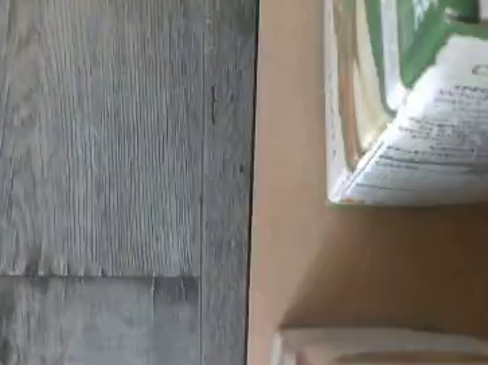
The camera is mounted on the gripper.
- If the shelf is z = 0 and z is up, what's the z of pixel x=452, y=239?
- Its height is 0.0 inches.
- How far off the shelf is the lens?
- It's 12.3 inches up.
